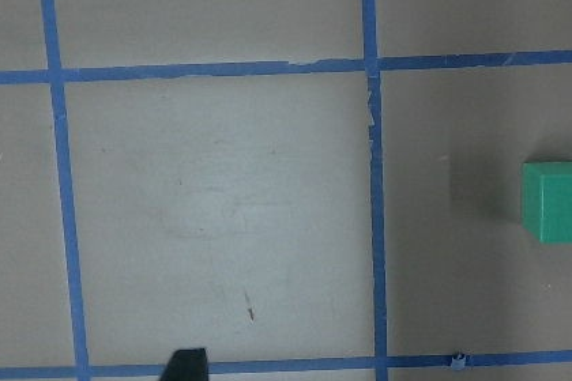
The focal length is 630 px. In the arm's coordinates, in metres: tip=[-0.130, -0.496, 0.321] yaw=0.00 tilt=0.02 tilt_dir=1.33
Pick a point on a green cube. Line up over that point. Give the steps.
Green cube: pixel (565, 195)
Spot straight below the gripper: (364, 169)
Error right in the image: about 0.138 m
Error up in the image: about -0.014 m
Image right, in the arm's axes = (cos(yaw), sin(yaw)) = (cos(0.00), sin(0.00)) = (1.000, 0.000)
Image up, in the arm's axes = (-sin(yaw), cos(yaw)) = (0.000, 1.000)
Move = error right * image right + error up * image up = 0.138 * (1.000, 0.000) + (-0.014) * (0.000, 1.000) = (0.138, -0.014) m
Goal = tip + move = (-0.130, -0.496) + (0.138, -0.014) = (0.008, -0.510) m
Length of the move = sqrt(0.138^2 + (-0.014)^2) = 0.139 m
Already lined up (within 0.02 m)? 0.139 >= 0.02, so no
